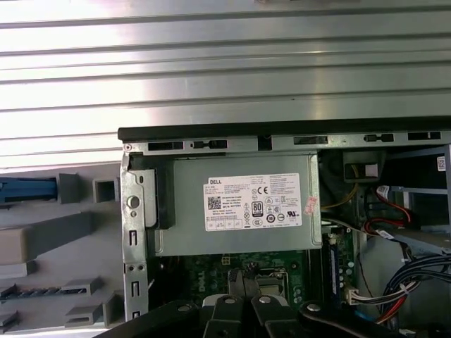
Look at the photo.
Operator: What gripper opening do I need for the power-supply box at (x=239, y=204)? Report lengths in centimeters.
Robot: 7.5cm.
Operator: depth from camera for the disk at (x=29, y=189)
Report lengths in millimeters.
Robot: 289mm.
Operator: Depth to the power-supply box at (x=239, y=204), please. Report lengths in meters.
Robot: 0.222m.
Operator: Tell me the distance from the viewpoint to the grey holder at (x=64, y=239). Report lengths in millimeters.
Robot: 302mm.
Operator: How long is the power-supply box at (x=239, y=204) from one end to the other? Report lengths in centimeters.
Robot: 11.5cm.
